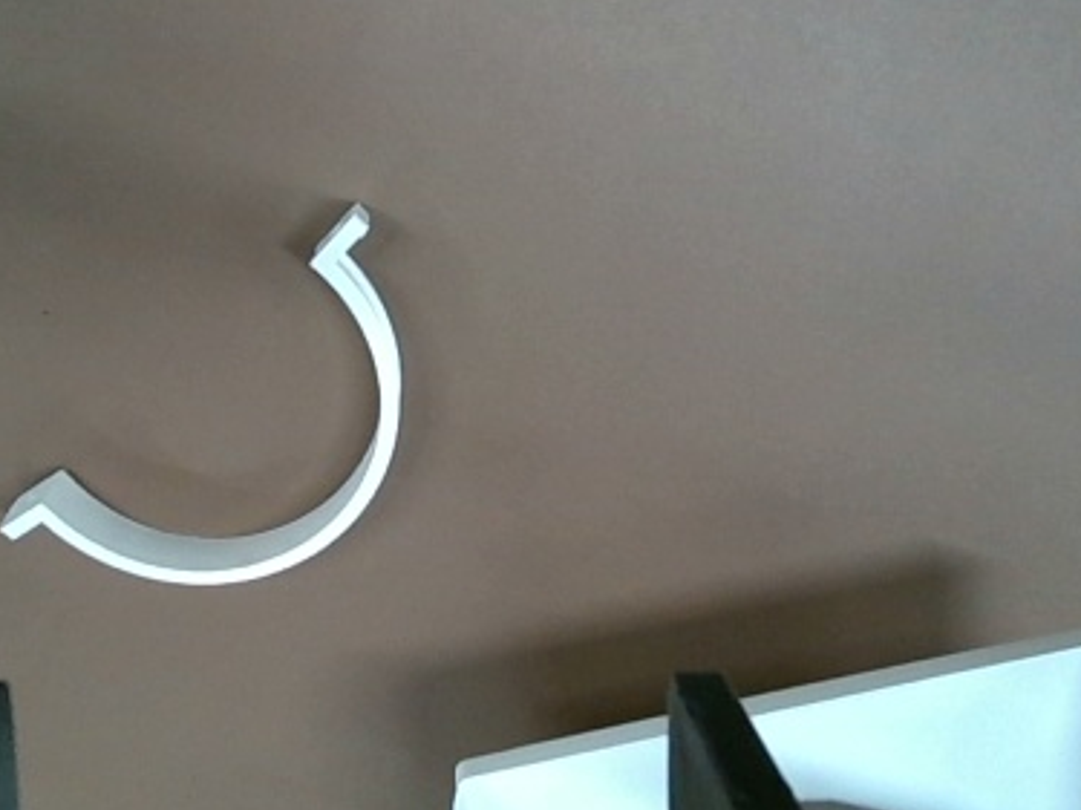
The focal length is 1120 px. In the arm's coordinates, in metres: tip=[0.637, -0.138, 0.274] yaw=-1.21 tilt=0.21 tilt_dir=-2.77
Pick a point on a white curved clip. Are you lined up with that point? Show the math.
White curved clip: pixel (59, 505)
Going straight down, the gripper lands at: (387, 227)
Offset right in the image: about -0.134 m
Offset up in the image: about -0.108 m
Image right, in the arm's axes = (cos(yaw), sin(yaw)) = (cos(-1.21), sin(-1.21)) = (0.353, -0.936)
Image up, in the arm's axes = (-sin(yaw), cos(yaw)) = (0.936, 0.353)
Move = offset right * image right + offset up * image up = -0.134 * (0.353, -0.936) + (-0.108) * (0.936, 0.353) = (-0.148, 0.087) m
Target = tip + move = (0.637, -0.138) + (-0.148, 0.087) = (0.489, -0.051) m
Length of the move = sqrt((-0.148)^2 + 0.087^2) = 0.172 m
Lined up (within 0.02 m)? 0.172 >= 0.02, so no
